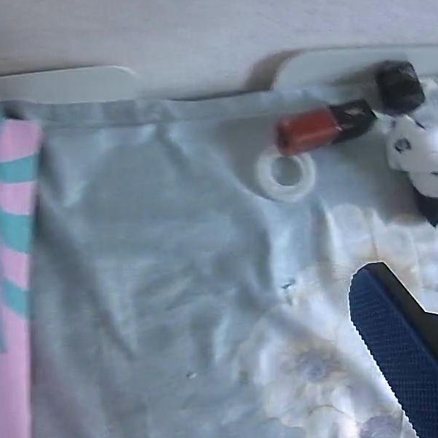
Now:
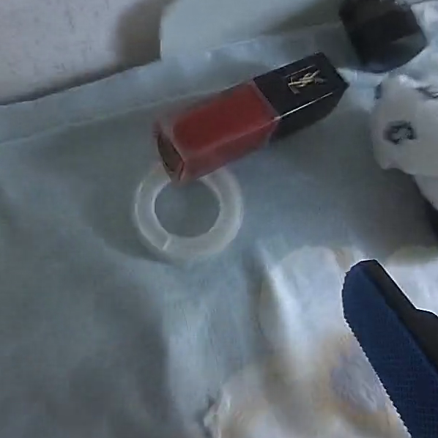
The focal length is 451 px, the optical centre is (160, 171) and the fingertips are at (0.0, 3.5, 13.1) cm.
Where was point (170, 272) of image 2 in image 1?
[274, 204]
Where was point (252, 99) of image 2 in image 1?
[326, 118]
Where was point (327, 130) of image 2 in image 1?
[363, 141]
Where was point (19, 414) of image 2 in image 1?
[177, 281]
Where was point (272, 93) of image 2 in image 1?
[337, 116]
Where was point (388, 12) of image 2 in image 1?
[404, 80]
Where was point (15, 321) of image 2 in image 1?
[182, 223]
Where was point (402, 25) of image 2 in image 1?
[411, 88]
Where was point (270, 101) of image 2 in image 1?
[336, 120]
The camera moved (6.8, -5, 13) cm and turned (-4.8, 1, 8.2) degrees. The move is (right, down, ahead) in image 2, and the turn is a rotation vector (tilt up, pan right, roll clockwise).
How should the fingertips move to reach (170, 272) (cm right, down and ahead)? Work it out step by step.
In image 1: (274, 204)
Lens distortion: small
Corrected for the turn = (274, 204) rotated by (4.8, -1, -8.2) degrees = (266, 150)
Parallax in y = 150 - 272 = -122 px
Pixels from centre = 150 - 171 = -21 px
Depth = (focal length * move down - pixels from centre * move ahead) / parallax = (451 * (-5) - (-21) * 13) / (-122) = (-2255 - (-273)) / (-122) = -1982 / (-122) = 16.2 cm
Right of the camera = (x - centre x) * depth / focal length = (170 - 160) * 16.2 / 451 = 0.4 cm
Down from the camera = (y - centre y) * depth / focal length = (272 - 171) * 16.2 / 451 = 3.6 cm
Offset = (right, down, depth) - fingertips = (0.4, 3.6, 16.2) - (0.0, 3.5, 13.1) = (0.4, 0.1, 3.1) cm
Between the fingers? no
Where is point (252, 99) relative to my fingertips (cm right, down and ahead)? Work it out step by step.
In image 1: (326, 118)
Lens distortion: too large to triangulate
Depth ≈ 17.2 cm
Right of the camera = (x - centre x) * depth / focal length = (252 - 160) * 17.2 / 451 = 3.5 cm
Down from the camera = (y - centre y) * depth / focal length = (99 - 171) * 17.2 / 451 = -2.7 cm
Offset = (right, down, depth) - fingertips = (3.5, -2.7, 17.2) - (0.0, 3.5, 13.1) = (3.5, -6.2, 4.1) cm
Between the fingers? no
